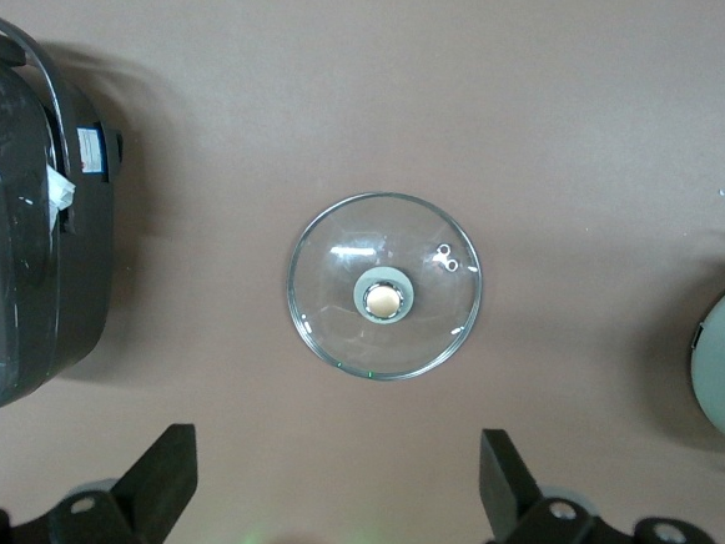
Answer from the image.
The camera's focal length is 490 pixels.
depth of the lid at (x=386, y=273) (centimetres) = 57.5
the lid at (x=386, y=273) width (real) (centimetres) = 23.9
